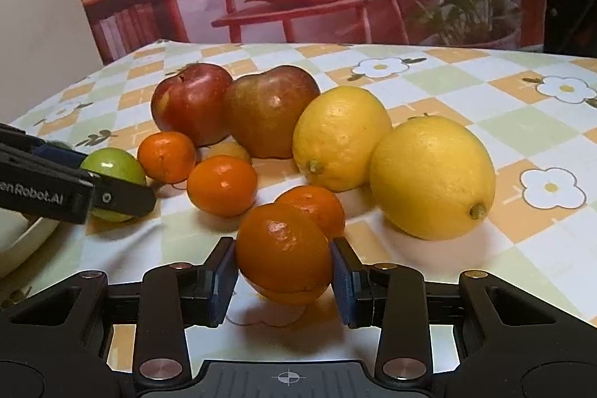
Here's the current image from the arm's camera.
Operator: Where along the depth axis is the mandarin near (284, 253), counting from the camera? No need to be exact.
Robot: 13 cm, roughly.
Operator: Tell me if the mandarin near (284, 253) is wider than 6.3 cm. Return a boolean.
Robot: False
